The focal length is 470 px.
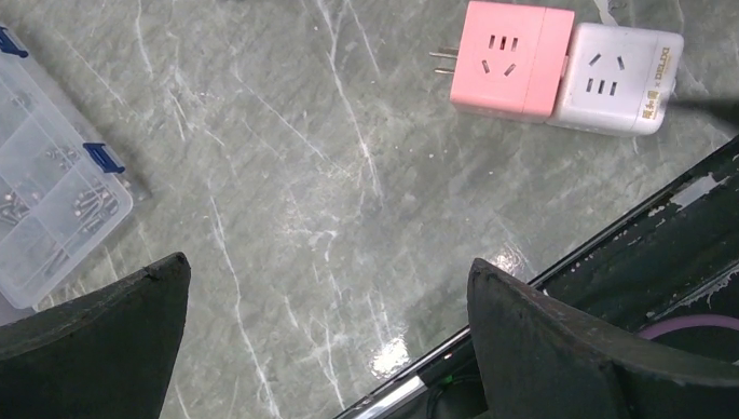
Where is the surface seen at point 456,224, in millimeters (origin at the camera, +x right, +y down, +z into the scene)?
(64, 11, 348)

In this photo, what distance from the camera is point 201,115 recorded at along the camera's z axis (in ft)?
1.178

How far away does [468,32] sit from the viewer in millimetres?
274

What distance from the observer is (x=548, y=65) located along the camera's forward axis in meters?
0.266

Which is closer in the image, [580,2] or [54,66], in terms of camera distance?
[580,2]

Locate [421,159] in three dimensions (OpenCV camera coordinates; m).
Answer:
(0.038, -0.037, 0.345)

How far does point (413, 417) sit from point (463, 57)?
26.5cm

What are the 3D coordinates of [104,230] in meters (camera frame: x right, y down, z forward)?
(-0.200, 0.016, 0.340)

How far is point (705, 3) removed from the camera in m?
0.312

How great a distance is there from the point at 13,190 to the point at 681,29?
491mm

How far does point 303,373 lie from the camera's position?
1.240ft

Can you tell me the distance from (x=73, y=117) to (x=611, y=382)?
1.298 feet

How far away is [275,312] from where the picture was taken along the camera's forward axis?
0.374 m

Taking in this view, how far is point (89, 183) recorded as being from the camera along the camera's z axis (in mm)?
332

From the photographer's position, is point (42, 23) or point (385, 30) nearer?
point (385, 30)

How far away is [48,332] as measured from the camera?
0.265 ft

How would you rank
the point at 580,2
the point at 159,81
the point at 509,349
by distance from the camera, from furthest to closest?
1. the point at 159,81
2. the point at 580,2
3. the point at 509,349

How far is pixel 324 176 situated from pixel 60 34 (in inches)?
9.69

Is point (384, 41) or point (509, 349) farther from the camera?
point (384, 41)

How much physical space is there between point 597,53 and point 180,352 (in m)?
0.378

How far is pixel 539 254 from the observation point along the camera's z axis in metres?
0.345

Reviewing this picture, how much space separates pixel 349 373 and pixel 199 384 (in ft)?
0.432

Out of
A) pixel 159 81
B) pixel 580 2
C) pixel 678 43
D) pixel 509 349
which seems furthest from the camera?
pixel 159 81
